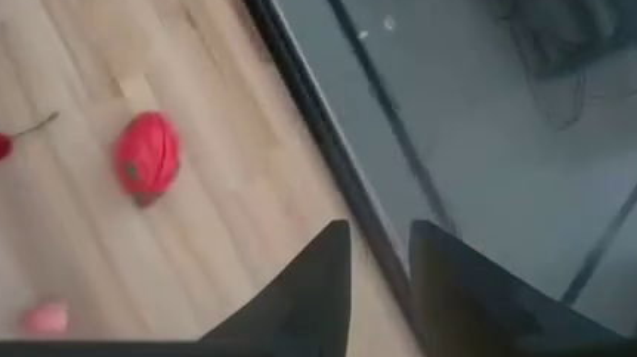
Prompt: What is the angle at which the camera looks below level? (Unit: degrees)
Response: 53 degrees

